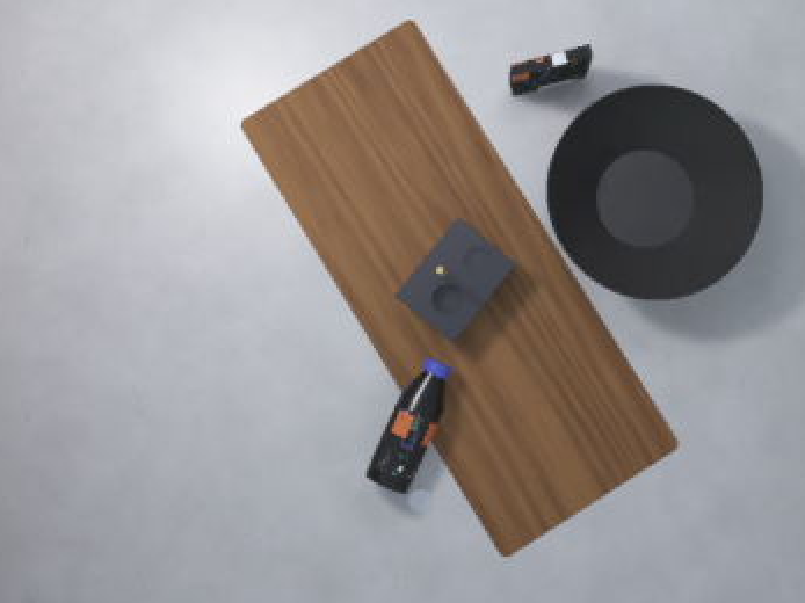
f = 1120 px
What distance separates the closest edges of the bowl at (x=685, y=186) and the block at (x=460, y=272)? approx. 6.1 cm
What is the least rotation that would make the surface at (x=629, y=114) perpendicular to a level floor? approx. 37 deg
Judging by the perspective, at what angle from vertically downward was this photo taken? approx. 5 deg
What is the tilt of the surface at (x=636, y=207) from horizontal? approx. 0 deg
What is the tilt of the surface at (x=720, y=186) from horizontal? approx. 50 deg
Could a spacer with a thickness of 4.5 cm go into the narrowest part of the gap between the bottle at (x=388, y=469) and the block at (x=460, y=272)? no
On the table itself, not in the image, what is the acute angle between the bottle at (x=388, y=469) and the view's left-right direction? approx. 66 deg
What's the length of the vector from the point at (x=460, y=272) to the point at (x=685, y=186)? approx. 27.0 cm
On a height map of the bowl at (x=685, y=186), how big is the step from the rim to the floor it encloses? approx. 7.8 cm
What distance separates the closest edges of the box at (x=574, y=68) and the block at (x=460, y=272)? approx. 15.1 cm
